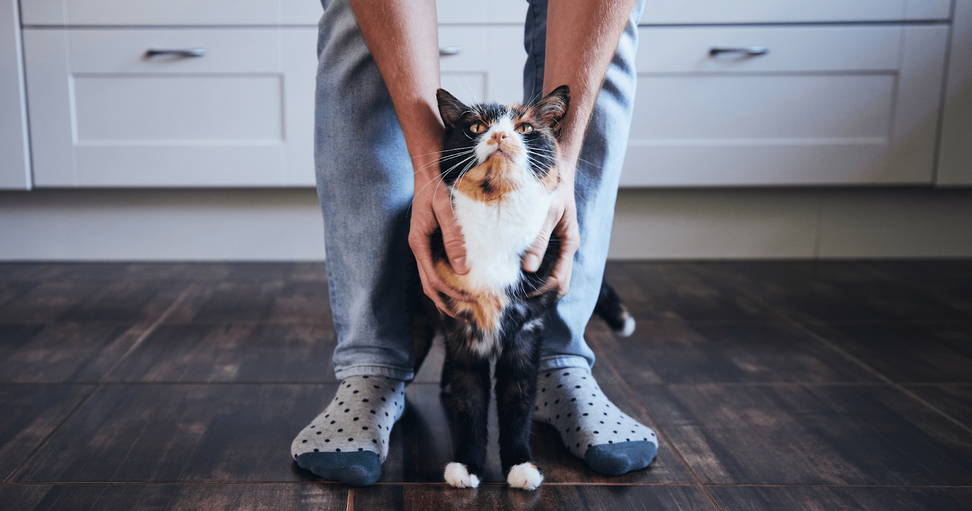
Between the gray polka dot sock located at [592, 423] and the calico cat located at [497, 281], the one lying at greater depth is the gray polka dot sock.
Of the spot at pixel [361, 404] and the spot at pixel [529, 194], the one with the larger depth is the spot at pixel [361, 404].
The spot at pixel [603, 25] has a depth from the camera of 0.941 metres.
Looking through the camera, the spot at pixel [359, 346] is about 1.089 metres away.
